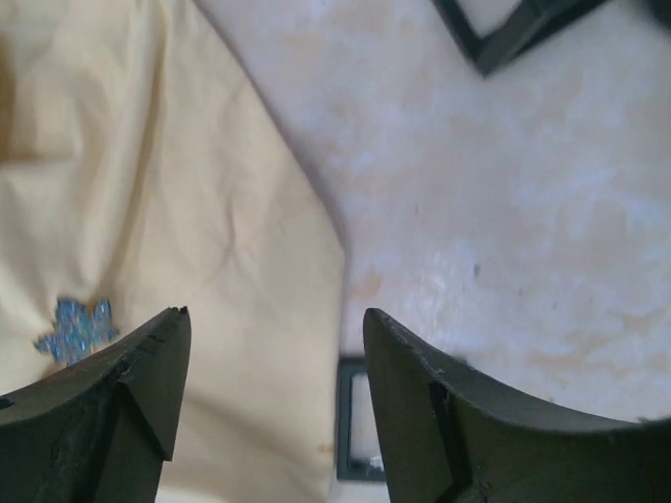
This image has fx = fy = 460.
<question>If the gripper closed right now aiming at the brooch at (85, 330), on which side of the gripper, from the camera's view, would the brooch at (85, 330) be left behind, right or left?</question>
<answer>Left.</answer>
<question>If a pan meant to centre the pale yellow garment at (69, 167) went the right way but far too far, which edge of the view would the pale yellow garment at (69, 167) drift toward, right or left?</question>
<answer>Right.</answer>
